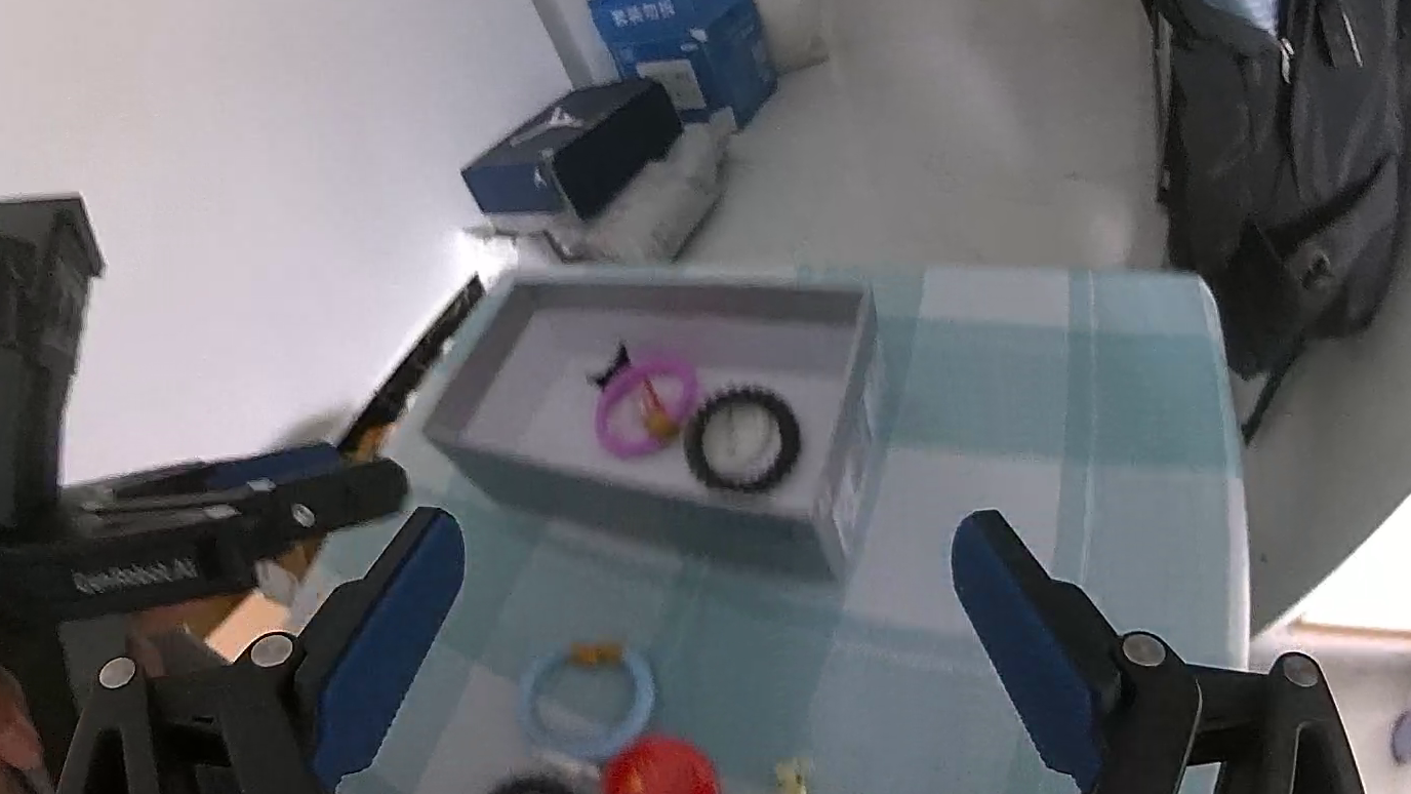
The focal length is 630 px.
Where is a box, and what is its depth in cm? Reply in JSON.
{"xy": [582, 150], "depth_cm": 99.8}
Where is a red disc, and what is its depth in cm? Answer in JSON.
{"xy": [662, 789], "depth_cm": 17.7}
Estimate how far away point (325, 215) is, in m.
0.89
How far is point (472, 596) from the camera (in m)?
0.26
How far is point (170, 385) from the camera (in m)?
0.69
